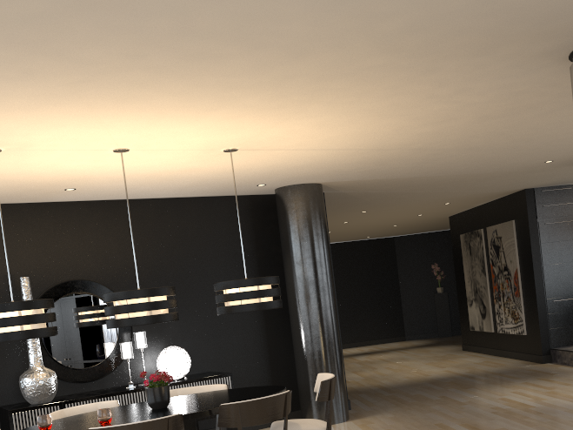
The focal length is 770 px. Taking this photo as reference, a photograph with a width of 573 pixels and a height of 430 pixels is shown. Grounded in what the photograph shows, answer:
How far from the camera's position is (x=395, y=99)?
209 inches

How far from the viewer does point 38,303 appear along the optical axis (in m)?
5.29

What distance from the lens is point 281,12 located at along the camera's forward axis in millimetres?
3532

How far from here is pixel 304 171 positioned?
7.88 metres

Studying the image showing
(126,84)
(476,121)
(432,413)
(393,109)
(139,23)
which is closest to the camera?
(139,23)

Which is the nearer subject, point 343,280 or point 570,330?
point 570,330

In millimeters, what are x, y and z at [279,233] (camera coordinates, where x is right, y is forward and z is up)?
(-81, 9270, -228)

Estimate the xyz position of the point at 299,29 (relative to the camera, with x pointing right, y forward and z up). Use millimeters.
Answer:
(66, 3764, 859)

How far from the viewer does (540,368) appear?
36.2ft

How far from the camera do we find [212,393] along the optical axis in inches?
251

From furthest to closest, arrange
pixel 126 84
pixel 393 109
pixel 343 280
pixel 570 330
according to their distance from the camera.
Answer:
pixel 343 280, pixel 570 330, pixel 393 109, pixel 126 84

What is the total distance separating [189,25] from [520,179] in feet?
26.1

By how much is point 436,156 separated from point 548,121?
1.42 metres

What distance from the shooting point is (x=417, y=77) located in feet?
15.8

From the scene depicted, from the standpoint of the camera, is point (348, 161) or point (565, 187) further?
point (565, 187)

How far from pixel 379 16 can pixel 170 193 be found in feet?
16.6

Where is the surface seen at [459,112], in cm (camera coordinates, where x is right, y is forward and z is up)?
(132, 594, 77)

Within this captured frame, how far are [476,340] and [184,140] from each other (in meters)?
10.1

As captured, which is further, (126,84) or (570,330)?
(570,330)

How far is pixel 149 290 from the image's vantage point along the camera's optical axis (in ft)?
18.5

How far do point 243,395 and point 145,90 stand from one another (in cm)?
257

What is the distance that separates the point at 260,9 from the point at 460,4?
0.93 meters

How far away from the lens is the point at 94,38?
3.62 meters
